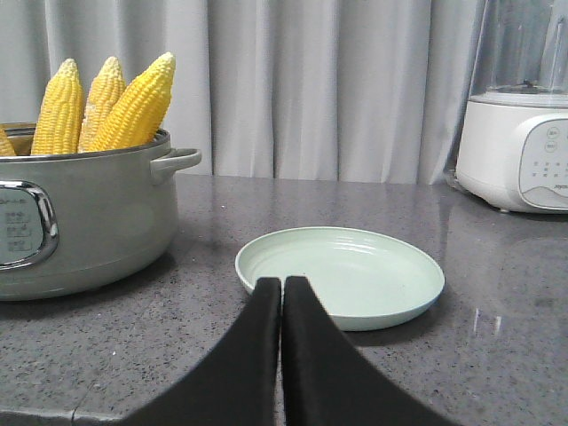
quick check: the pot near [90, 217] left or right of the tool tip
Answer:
Left
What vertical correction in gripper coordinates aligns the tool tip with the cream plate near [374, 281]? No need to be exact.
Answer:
162 mm down
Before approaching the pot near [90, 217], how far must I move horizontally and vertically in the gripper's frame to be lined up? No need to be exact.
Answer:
161 mm left, 78 mm down
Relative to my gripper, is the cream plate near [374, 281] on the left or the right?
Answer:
Right
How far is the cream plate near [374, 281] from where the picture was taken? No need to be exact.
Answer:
435 mm
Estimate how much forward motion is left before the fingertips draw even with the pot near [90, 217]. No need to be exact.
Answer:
242 mm
